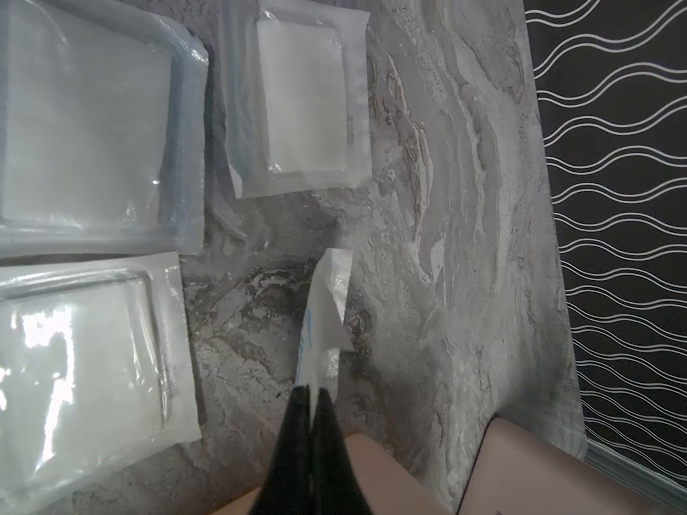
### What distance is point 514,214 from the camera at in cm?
34.2 centimetres

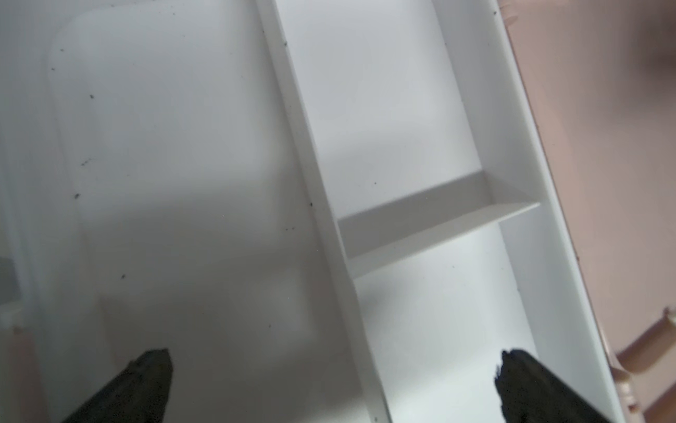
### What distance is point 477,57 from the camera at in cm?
14.5 centimetres

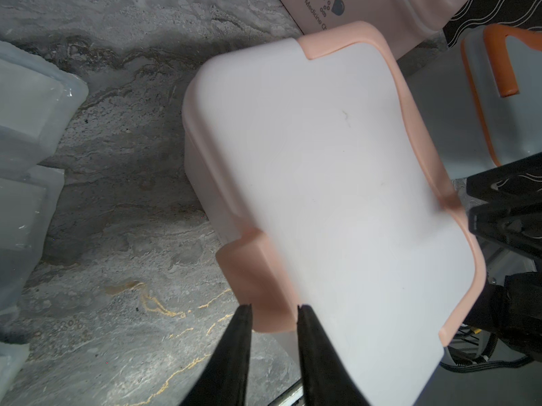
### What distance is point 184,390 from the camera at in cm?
22.4 centimetres

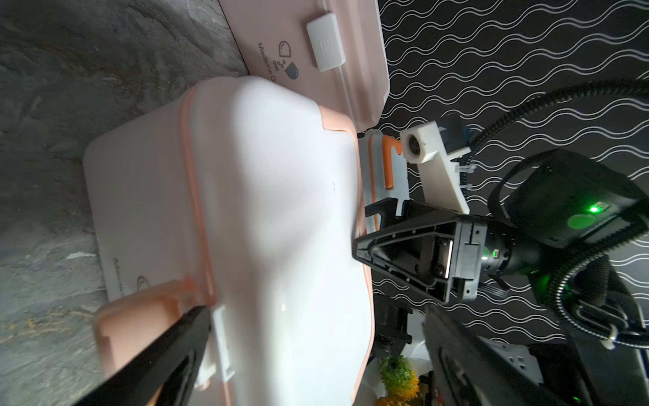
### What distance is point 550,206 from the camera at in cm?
19.5 centimetres

